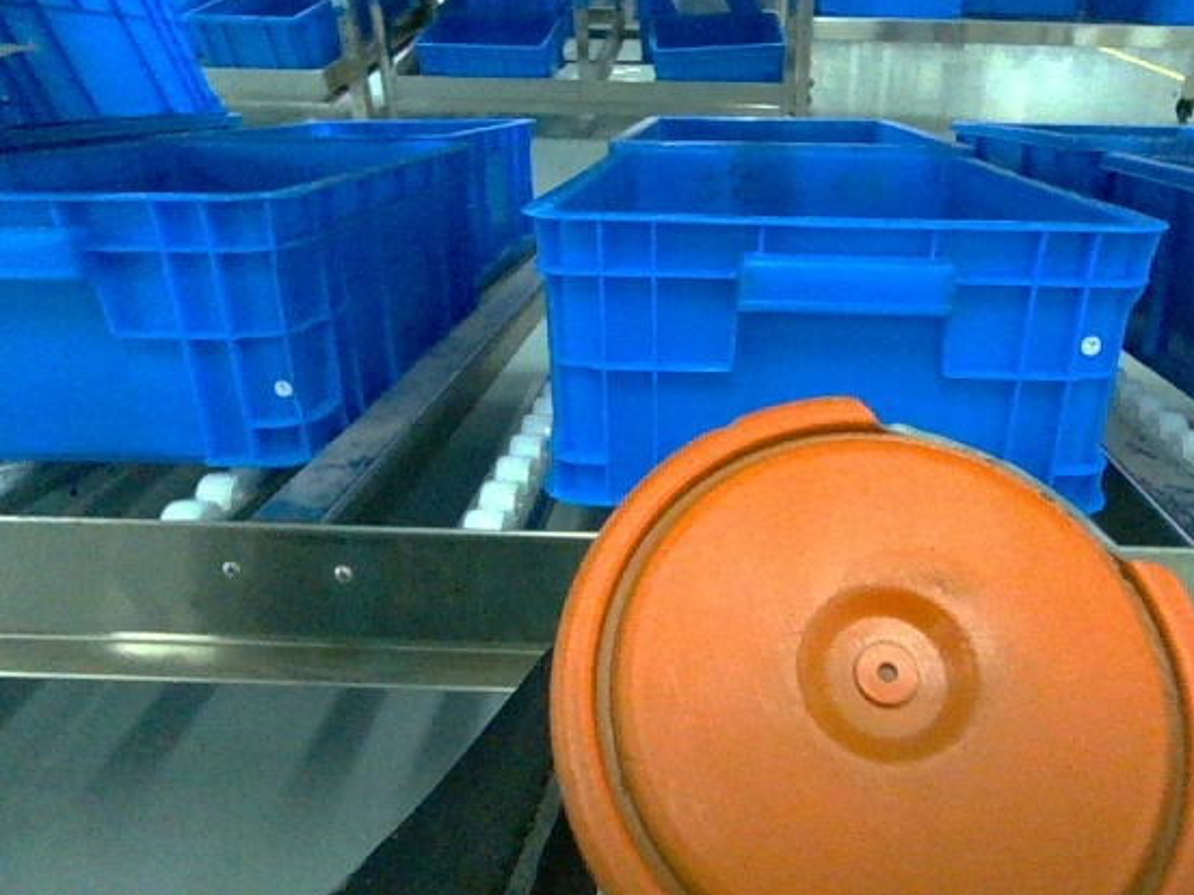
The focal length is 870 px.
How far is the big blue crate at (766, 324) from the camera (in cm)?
44.9
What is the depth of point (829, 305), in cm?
42.3
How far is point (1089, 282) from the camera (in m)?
0.431
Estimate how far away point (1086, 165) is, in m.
0.850
